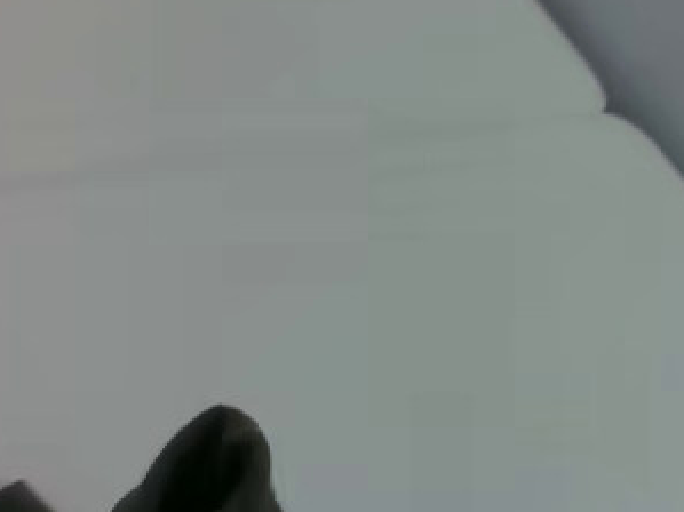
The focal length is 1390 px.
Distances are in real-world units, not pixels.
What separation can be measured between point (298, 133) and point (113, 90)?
7.9cm

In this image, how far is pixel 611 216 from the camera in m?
0.63

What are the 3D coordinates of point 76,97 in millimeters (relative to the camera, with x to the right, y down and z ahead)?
(-89, -53, 475)

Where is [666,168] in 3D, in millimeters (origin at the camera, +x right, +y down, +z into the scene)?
(161, -43, 697)

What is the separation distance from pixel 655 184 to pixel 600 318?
13.3 centimetres

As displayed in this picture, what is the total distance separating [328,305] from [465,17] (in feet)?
0.82

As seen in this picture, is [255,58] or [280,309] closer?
[280,309]

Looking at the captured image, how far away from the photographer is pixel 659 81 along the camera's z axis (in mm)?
713

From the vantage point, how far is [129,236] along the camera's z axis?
0.44m

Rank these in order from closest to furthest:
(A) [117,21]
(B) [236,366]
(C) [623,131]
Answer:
(B) [236,366]
(A) [117,21]
(C) [623,131]

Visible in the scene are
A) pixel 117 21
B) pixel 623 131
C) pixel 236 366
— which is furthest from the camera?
pixel 623 131

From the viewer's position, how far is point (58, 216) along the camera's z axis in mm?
431

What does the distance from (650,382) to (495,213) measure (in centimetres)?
9.4

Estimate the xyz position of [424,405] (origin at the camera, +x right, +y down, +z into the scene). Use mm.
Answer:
(28, 51, 470)

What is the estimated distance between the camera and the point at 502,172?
0.60 meters

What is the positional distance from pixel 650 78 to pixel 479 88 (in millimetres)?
121

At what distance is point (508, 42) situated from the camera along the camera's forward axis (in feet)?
2.27

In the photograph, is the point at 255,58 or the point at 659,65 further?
the point at 659,65

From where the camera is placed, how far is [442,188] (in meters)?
0.57

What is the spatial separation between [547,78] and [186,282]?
0.990 feet

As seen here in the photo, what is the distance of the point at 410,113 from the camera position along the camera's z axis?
593mm

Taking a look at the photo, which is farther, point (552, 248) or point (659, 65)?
point (659, 65)

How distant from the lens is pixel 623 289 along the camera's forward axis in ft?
1.96
